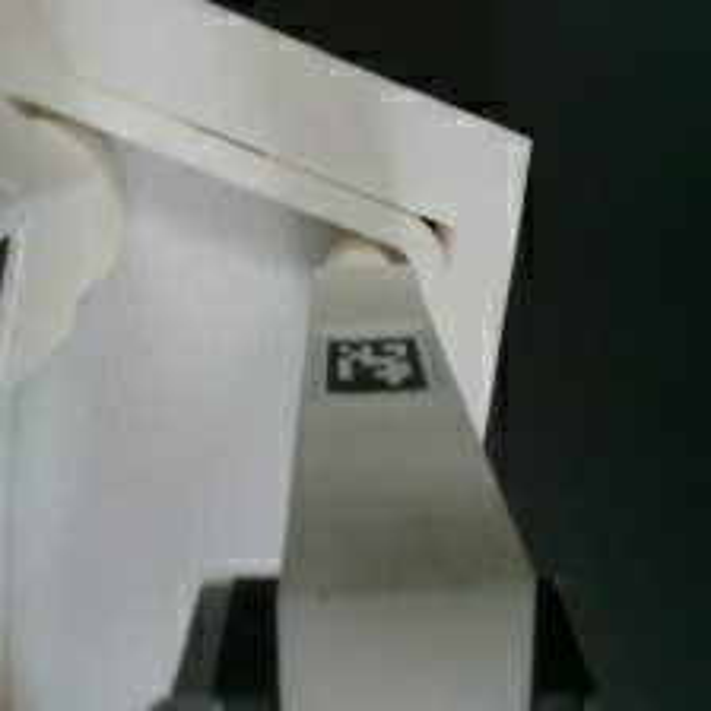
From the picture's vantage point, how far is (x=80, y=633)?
0.199 meters

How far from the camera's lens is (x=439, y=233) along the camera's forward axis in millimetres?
163

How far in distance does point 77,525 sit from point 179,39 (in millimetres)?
114

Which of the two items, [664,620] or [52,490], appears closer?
[52,490]

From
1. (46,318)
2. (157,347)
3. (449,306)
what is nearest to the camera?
(46,318)

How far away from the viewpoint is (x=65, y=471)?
190 millimetres

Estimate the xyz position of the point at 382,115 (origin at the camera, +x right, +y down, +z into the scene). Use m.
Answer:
(0.007, -0.041, 0.154)

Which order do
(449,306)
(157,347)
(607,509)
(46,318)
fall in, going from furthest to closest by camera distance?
1. (607,509)
2. (157,347)
3. (449,306)
4. (46,318)

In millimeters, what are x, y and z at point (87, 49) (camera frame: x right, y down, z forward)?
(-79, -49, 146)

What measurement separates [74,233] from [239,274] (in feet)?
0.183

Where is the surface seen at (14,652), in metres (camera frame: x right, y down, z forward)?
(-0.138, 0.068, 0.199)

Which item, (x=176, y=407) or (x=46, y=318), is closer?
(x=46, y=318)

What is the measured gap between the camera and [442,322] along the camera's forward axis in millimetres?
163

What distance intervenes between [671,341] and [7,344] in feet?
0.734

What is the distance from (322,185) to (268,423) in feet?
0.204

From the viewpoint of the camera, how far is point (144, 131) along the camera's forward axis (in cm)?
15.0

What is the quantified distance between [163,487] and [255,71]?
0.323 ft

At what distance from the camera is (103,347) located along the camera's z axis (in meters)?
0.184

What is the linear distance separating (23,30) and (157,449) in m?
0.089

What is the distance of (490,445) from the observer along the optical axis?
0.666 feet

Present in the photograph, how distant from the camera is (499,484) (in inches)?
8.09

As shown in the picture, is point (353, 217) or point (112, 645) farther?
point (112, 645)

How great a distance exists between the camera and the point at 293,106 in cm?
15.2
